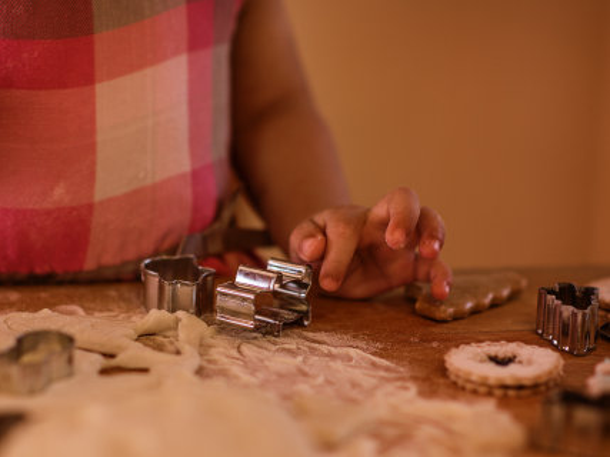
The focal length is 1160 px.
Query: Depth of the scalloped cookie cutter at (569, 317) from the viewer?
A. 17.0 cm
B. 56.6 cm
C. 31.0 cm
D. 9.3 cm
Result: B
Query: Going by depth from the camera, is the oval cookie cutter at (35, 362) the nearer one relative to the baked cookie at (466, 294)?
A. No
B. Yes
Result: B
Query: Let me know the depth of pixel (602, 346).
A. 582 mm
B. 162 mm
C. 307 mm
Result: A
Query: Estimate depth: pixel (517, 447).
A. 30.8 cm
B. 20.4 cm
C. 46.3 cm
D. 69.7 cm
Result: C
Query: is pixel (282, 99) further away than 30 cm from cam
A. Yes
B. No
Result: A
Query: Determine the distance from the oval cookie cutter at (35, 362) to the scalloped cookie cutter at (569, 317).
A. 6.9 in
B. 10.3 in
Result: B
